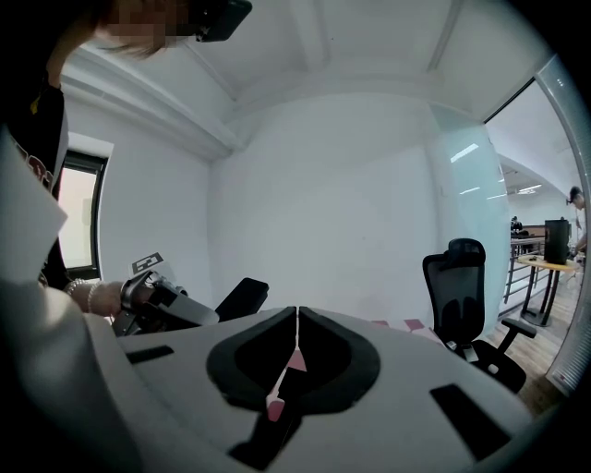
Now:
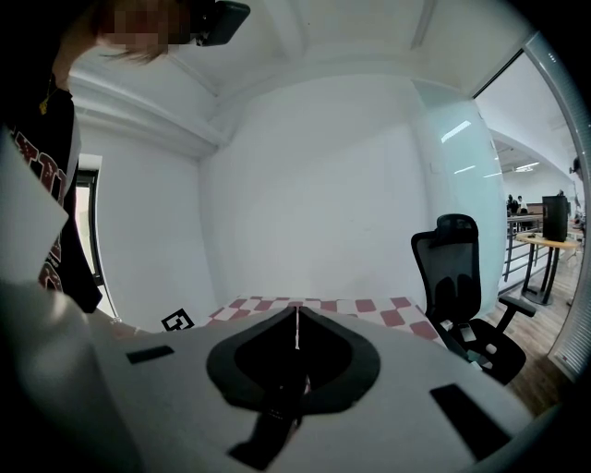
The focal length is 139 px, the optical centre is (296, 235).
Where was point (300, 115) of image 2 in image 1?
[319, 129]
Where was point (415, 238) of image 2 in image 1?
[426, 261]
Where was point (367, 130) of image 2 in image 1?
[384, 150]
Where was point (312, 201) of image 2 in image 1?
[325, 216]
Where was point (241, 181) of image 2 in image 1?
[253, 188]
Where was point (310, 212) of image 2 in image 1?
[322, 226]
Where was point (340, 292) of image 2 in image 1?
[345, 309]
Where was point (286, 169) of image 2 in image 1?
[301, 181]
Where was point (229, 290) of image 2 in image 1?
hidden
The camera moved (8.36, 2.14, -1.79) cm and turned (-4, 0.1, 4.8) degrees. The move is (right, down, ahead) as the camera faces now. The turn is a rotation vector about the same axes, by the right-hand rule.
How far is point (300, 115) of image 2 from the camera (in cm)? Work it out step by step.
Match in image 1: (319, 129)
Lens distortion: too large to triangulate
Depth by eye ≈ 103.5 cm
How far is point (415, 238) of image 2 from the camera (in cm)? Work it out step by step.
Match in image 1: (426, 261)
Lens distortion: too large to triangulate
Depth by eye ≈ 64.9 cm
